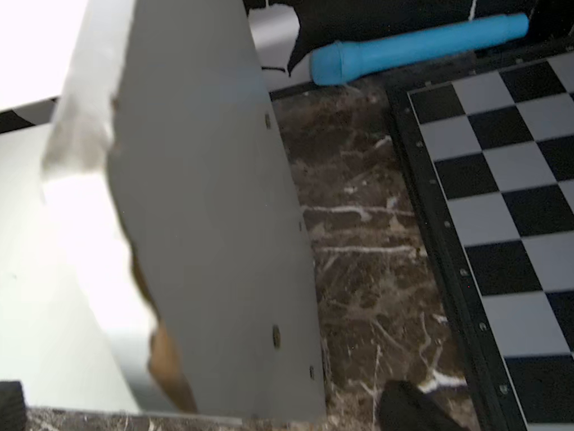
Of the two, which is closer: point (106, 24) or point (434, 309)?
point (106, 24)

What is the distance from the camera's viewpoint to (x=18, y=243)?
0.180 meters

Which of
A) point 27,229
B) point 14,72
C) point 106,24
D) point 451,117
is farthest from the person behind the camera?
point 451,117

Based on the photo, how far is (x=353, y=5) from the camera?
442 mm

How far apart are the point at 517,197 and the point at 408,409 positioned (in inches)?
12.54

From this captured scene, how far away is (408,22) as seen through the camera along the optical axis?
478mm

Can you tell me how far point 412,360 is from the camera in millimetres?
371

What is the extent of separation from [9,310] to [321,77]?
42.0cm

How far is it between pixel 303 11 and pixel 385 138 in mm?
164

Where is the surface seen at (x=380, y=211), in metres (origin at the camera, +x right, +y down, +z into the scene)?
(0.089, -0.006, 0.426)

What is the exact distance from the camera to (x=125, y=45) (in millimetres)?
55

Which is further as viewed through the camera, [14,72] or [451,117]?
[451,117]

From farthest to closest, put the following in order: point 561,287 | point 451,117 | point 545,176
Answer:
point 451,117
point 545,176
point 561,287

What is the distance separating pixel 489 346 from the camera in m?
0.330

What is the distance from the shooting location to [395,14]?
1.527 feet

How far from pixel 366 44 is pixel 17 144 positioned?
40.4 cm

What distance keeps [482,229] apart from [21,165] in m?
0.358

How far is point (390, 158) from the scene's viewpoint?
1.469ft

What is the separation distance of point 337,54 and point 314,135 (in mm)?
93

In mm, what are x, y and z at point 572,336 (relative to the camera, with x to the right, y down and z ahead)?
(190, 75, 327)

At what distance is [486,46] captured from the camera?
49.4cm

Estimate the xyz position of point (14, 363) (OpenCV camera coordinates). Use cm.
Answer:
(-12.4, 6.4, 15.5)

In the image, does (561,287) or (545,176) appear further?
(545,176)
